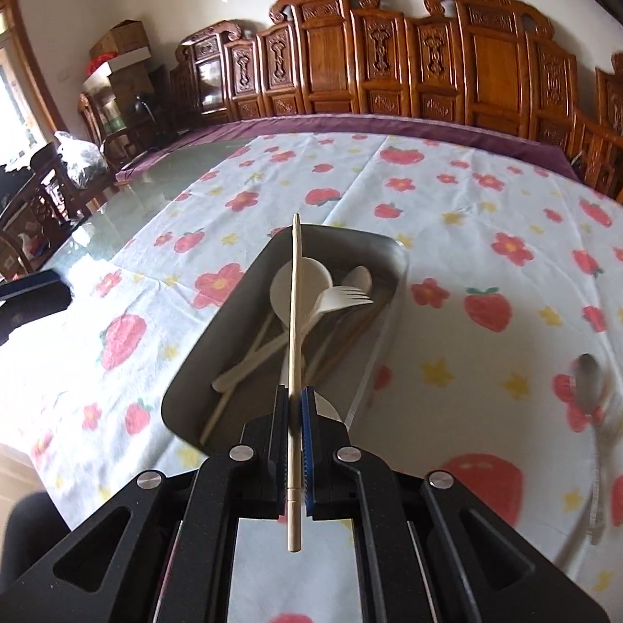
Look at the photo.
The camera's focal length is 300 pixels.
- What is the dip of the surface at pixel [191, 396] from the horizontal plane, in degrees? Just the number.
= 84
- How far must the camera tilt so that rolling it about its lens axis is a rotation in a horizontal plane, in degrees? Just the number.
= 39
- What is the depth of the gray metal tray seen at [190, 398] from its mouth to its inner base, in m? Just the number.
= 0.05
